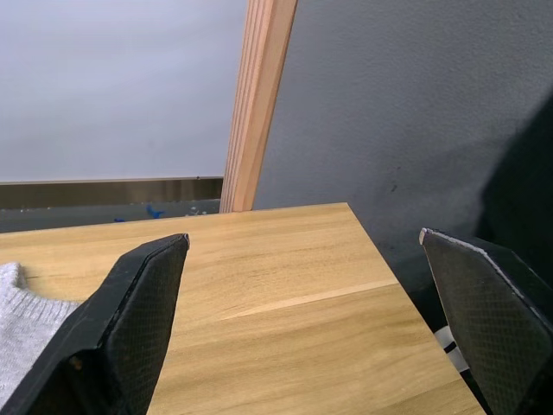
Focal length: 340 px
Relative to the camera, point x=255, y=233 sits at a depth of 303 millimetres.
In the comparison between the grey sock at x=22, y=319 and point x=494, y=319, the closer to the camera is point x=494, y=319.
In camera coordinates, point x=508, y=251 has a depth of 77 millimetres.
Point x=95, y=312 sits 63 millimetres from the camera.
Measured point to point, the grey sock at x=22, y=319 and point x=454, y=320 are 233 millimetres apart.
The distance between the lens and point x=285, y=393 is 206 millimetres.
